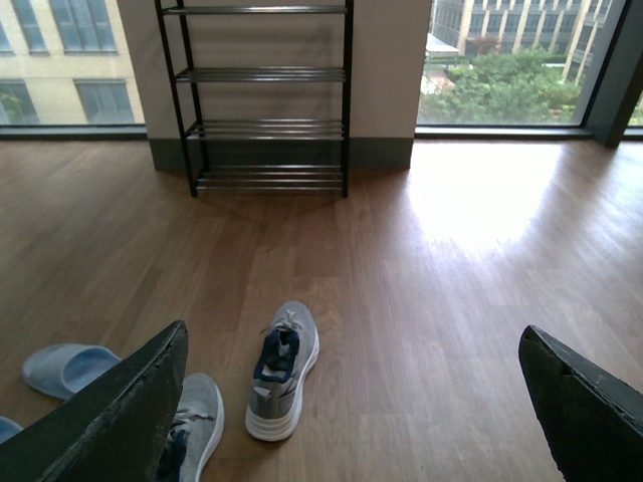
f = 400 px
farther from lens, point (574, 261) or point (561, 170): point (561, 170)
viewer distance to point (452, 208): 119.7 cm
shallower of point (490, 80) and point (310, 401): point (310, 401)
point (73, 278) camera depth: 90.3 cm
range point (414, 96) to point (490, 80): 59.2 cm
